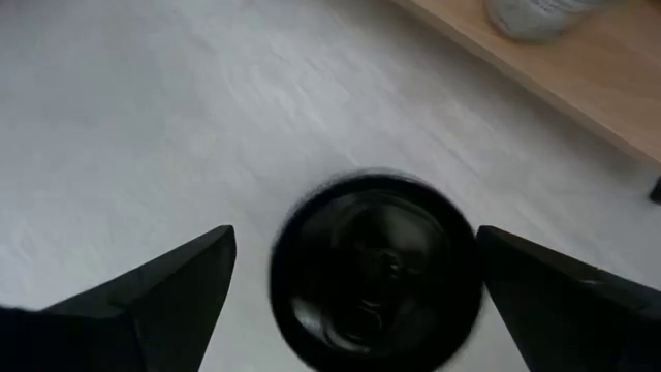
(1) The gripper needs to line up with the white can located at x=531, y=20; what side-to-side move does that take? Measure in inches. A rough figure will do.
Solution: right by 4
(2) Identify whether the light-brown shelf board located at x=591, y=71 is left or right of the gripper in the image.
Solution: right
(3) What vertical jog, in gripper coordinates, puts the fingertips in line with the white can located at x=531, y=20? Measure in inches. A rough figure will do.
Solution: up by 3
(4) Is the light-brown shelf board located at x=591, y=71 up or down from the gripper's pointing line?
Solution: up
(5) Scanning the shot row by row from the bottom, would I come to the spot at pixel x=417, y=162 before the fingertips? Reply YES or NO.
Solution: NO
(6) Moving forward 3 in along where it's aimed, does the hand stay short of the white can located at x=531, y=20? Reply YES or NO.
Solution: YES
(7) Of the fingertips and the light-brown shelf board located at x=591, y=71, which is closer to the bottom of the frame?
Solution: the fingertips
